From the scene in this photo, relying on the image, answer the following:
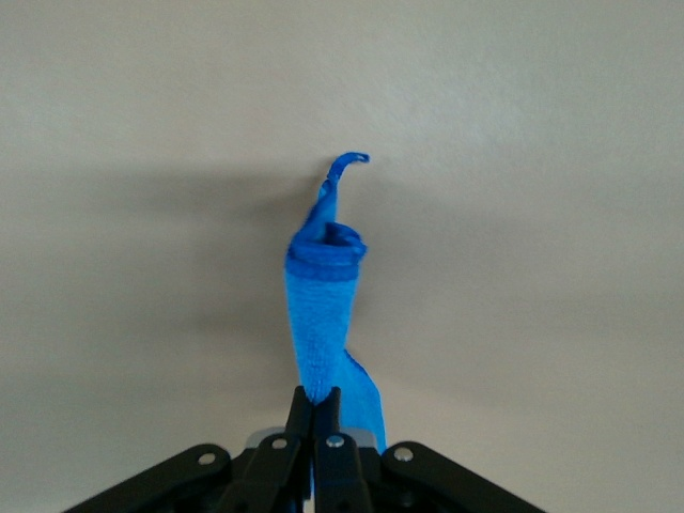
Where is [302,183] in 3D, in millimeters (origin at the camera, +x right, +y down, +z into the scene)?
(-28, -50, 278)

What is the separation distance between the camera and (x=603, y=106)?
0.265 metres

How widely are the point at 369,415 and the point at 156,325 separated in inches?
6.56

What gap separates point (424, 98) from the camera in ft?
0.868

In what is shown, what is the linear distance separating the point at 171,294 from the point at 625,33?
0.345 m

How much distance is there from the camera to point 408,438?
32.4 cm

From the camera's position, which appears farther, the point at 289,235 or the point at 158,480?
the point at 289,235

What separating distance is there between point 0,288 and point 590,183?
1.381ft

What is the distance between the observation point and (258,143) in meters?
0.271

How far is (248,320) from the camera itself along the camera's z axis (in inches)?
11.85

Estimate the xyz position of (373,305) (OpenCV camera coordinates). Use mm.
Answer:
(21, 34, 298)

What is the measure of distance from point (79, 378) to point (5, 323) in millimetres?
66

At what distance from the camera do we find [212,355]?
0.308 m

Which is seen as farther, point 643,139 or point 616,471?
point 616,471

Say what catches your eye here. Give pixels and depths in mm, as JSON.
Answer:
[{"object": "towel", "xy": [324, 310], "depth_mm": 145}]

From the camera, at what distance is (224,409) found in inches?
12.55

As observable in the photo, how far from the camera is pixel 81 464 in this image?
33.2 centimetres
